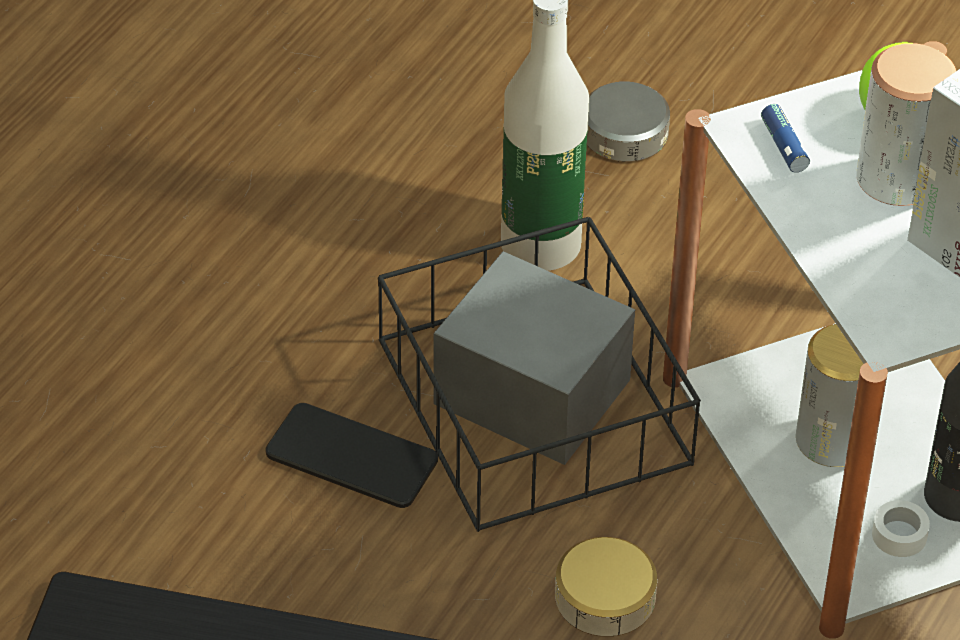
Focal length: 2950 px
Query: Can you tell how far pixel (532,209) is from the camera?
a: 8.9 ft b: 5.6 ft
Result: a
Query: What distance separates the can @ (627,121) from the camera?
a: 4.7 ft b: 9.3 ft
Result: b
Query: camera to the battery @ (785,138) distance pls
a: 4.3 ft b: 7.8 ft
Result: b
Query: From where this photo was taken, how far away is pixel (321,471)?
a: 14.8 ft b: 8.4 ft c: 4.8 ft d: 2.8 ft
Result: b
